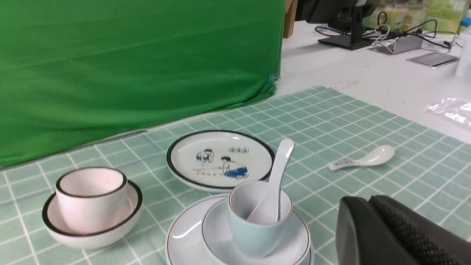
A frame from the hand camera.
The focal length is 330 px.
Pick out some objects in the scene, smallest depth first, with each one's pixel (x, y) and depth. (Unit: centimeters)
light blue cup: [254, 240], 36.0 cm
white cup with black rim: [90, 200], 36.2 cm
white ceramic spoon: [267, 211], 39.6 cm
white bowl with black rim: [129, 213], 41.0 cm
white plate: [184, 243], 41.6 cm
white plate: [294, 247], 42.0 cm
green cloth: [73, 73], 56.5 cm
white plate: [215, 161], 59.0 cm
white ceramic spoon: [380, 155], 62.5 cm
clear plastic bag: [458, 110], 89.5 cm
clear plastic bag: [342, 85], 100.1 cm
black monitor: [346, 16], 144.0 cm

